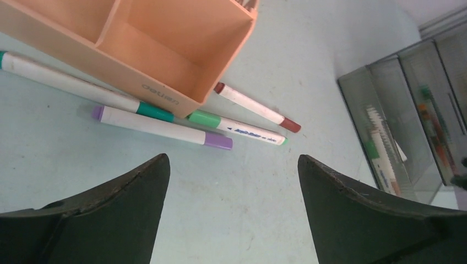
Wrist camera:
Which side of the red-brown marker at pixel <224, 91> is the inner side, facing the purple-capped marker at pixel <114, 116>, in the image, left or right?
left

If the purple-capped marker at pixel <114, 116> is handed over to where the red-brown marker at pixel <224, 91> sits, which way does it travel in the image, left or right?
right

